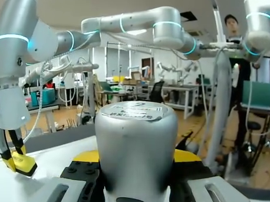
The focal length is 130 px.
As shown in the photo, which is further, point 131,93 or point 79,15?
point 79,15

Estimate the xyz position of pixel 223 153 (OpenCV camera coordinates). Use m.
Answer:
(0.859, 0.528, 0.924)

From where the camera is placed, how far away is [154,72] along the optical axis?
200.62 inches

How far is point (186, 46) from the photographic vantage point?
54.9 cm

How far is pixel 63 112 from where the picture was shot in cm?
333.1

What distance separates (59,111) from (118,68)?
2768 millimetres

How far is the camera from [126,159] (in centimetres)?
6.1

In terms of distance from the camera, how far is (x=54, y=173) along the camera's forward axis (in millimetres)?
241

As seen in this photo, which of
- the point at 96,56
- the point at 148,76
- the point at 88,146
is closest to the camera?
the point at 88,146

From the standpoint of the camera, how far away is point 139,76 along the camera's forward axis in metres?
4.263

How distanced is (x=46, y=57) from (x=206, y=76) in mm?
4571

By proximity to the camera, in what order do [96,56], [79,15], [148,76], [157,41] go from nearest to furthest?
[157,41]
[79,15]
[96,56]
[148,76]

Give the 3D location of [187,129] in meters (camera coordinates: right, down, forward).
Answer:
(1.026, 0.561, 2.248)

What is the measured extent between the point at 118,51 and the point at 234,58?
4550 millimetres

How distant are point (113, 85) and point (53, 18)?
3204 millimetres

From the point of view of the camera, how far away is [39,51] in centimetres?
22.2

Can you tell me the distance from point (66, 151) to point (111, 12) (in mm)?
3191

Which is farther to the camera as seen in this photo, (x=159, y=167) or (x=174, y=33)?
(x=174, y=33)

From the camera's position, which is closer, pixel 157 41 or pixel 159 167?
pixel 159 167

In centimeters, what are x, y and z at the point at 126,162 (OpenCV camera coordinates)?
(-0.4, 3.3, 6.2)

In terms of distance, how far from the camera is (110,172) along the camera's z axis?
0.068 meters

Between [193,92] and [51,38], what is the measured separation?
3366 mm

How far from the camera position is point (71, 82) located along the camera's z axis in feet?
13.354
